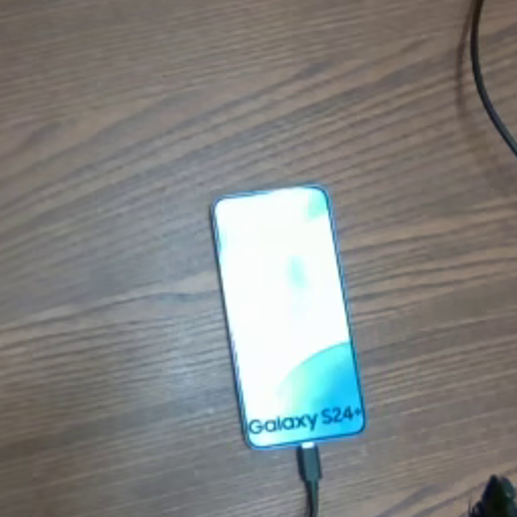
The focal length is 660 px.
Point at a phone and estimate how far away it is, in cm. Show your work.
Location: (276, 236)
Opposite edges: (266, 191), (307, 441)
Span in pixels = sqrt((307 - 266)**2 + (441 - 191)**2) = 253 px
Physical span ~ 15.7 cm
Depth = focal length * physical span / span in pixels = 660 * 15.7 / 253 = 41.0 cm
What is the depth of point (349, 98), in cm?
43.7
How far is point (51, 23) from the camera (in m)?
0.432
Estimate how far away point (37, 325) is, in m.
0.406
